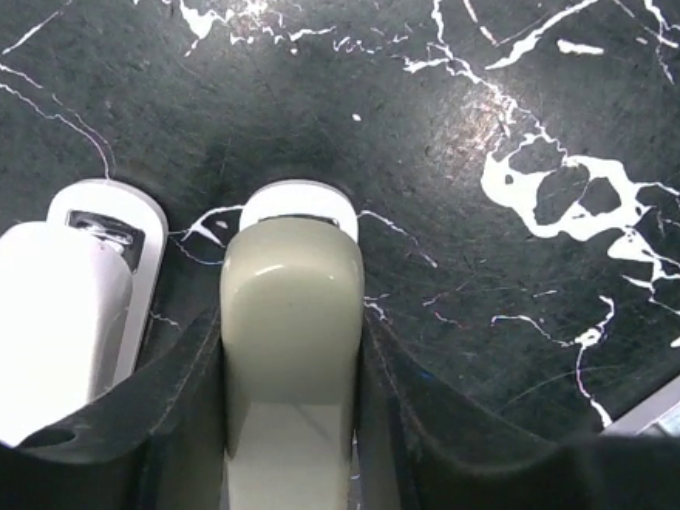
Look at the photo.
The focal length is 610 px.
| the olive-grey plastic stapler at (291, 282) depth estimate (mm) | 112 |
| closest between point (555, 326) and point (351, 399) | point (351, 399) |
| point (668, 10) behind point (176, 419) (depth) (mm) | 62 |
| lens-to-point (39, 353) distance (mm) | 115 |
| far object point (518, 323) vs point (393, 411) | point (518, 323) |
| point (351, 399) to the olive-grey plastic stapler at (291, 282) dist (mm) | 30 |
